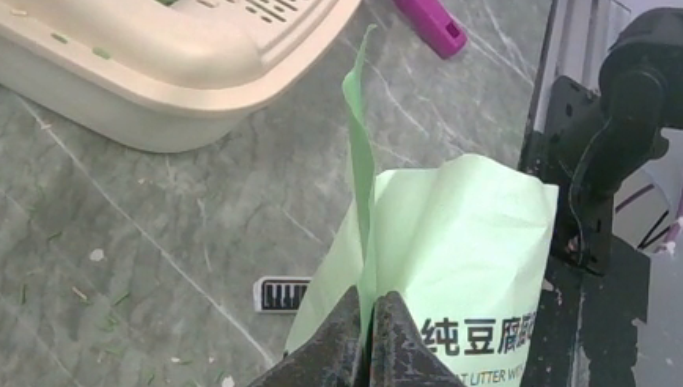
In the comparison between the spot at pixel 54,268 and the spot at pixel 652,93, the closer to the camera is the spot at pixel 54,268.
The range from the camera to the spot at pixel 516,136 is 55.0 cm.
In the comparison between the spot at pixel 3,191 and the spot at pixel 340,361, the closer to the camera is the spot at pixel 340,361.
